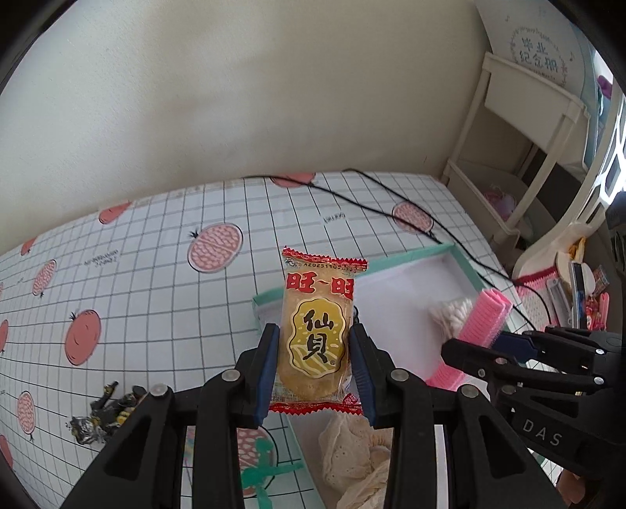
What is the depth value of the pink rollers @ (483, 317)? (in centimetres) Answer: 11.8 cm
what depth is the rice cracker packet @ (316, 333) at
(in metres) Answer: 0.116 m
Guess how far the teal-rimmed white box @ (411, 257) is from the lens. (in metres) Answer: 0.234 m
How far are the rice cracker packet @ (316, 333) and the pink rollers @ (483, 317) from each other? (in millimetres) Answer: 103 mm
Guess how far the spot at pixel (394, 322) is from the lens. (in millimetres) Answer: 213 mm
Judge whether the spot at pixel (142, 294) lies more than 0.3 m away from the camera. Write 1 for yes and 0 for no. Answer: 0
